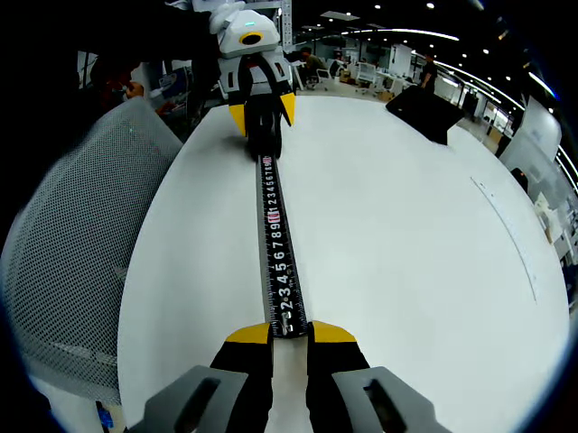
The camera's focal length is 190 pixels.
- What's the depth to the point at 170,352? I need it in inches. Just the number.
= 4.2
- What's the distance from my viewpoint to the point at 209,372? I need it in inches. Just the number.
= 1.9
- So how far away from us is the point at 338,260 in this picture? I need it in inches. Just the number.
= 6.3
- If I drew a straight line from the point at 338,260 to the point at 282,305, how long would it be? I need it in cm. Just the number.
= 6.4
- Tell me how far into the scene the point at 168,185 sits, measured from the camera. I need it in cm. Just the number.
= 23.1
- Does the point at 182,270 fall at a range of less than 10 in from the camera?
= Yes.
